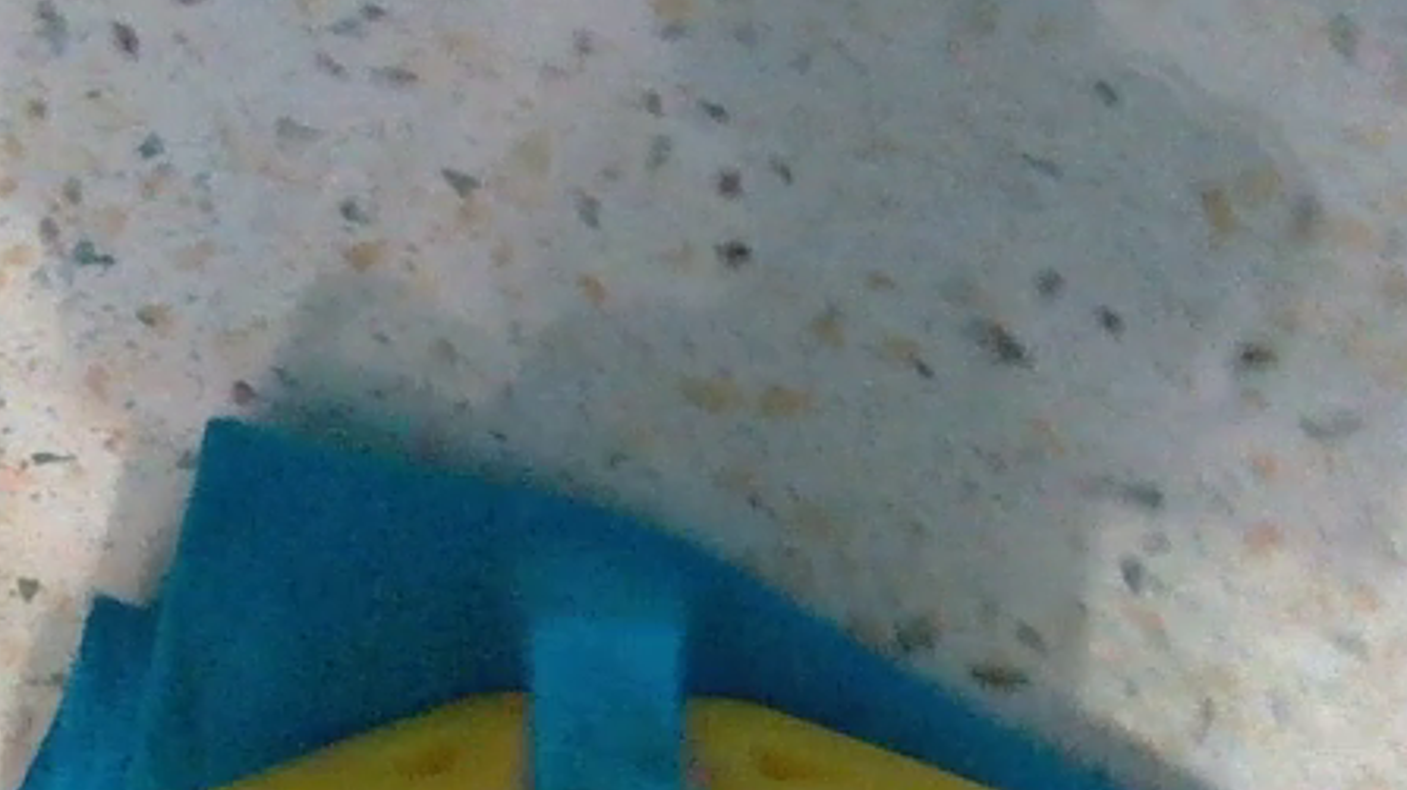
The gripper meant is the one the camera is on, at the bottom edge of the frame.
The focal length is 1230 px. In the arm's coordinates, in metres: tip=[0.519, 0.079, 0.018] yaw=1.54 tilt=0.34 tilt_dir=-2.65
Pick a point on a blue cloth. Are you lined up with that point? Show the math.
Blue cloth: at (344, 596)
Where the gripper would land: (602, 763)
Gap right in the image: about -0.019 m
Gap up in the image: about 0.012 m
Image right, in the arm's axes = (cos(yaw), sin(yaw)) = (cos(1.54), sin(1.54)) = (0.031, 1.000)
Image up, in the arm's axes = (-sin(yaw), cos(yaw)) = (-1.000, 0.031)
Move = gap right * image right + gap up * image up = -0.019 * (0.031, 1.000) + 0.012 * (-1.000, 0.031) = (-0.013, -0.019) m
New position = tip + move = (0.519, 0.079) + (-0.013, -0.019) = (0.506, 0.060) m
Distance to move = sqrt((-0.013)^2 + (-0.019)^2) = 0.023 m
Lined up (within 0.02 m)? 0.023 >= 0.02, so no
